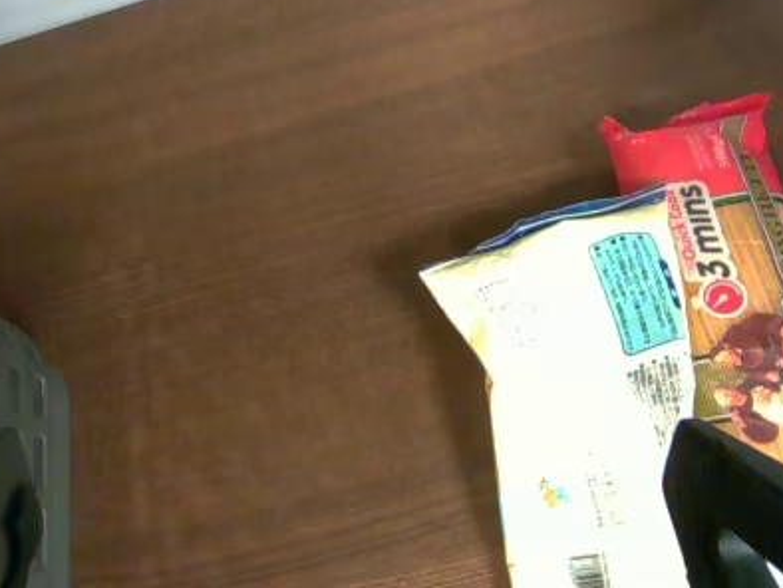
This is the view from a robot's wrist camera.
> State the distance between the gripper fingertips and the small packet at x=559, y=298. Answer in a sentence.
The gap from the gripper tips to the small packet at x=559, y=298 is around 25.4 cm.
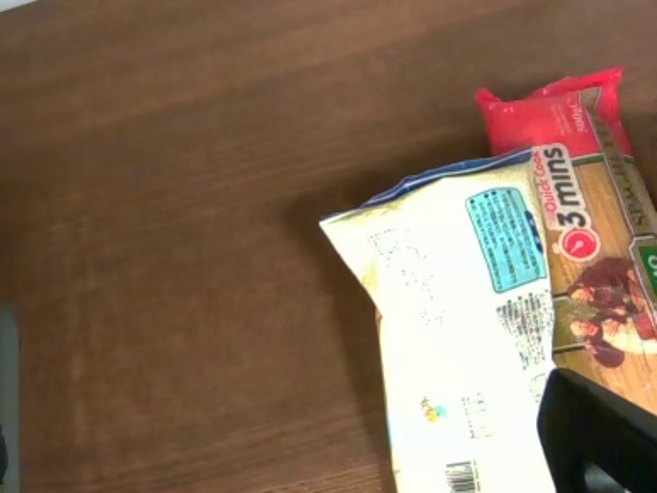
> State the distance between the gripper fingertips and the barcode at x=460, y=471. Answer in a sentence.
The gap from the gripper tips to the barcode at x=460, y=471 is around 26.0 cm.
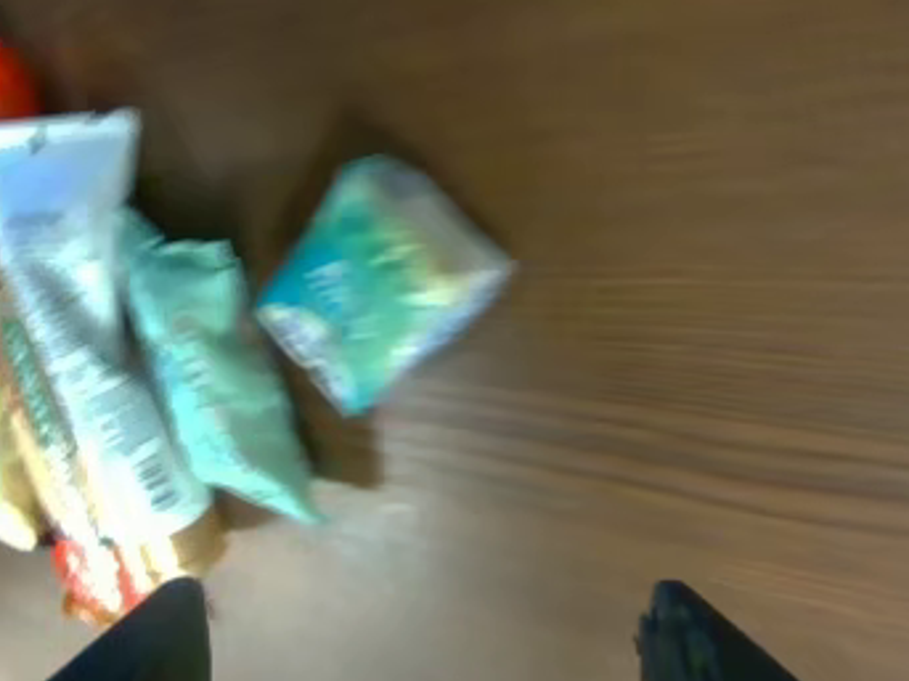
> State the distance between the gripper fingertips and the teal packet at x=388, y=276. Answer in a sentence.
The gap from the gripper tips to the teal packet at x=388, y=276 is around 16.2 cm.
